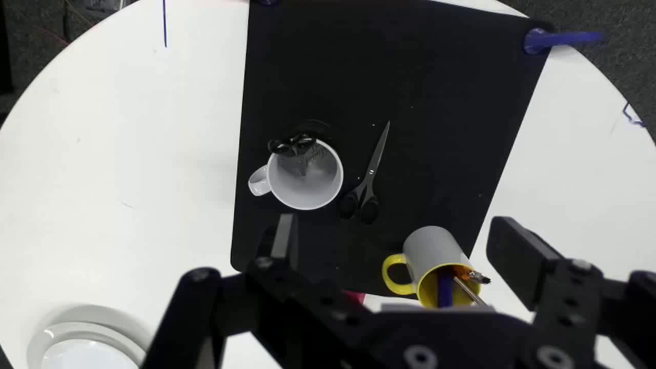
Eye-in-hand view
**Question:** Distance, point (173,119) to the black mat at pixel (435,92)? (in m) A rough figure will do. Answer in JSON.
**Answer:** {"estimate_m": 0.35}

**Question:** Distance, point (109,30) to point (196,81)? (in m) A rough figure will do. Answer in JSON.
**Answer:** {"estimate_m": 0.12}

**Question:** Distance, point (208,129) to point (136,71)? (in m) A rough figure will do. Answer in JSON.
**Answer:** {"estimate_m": 0.11}

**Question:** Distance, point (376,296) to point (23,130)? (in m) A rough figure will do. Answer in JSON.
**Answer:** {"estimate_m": 0.57}

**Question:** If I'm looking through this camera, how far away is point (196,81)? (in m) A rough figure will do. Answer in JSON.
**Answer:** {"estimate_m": 0.48}

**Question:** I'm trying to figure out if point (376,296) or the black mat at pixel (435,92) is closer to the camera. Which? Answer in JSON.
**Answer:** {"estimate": "black mat at pixel (435,92)"}

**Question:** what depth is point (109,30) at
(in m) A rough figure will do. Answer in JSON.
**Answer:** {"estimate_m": 0.46}

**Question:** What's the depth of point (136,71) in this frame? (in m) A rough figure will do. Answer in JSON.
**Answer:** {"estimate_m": 0.48}

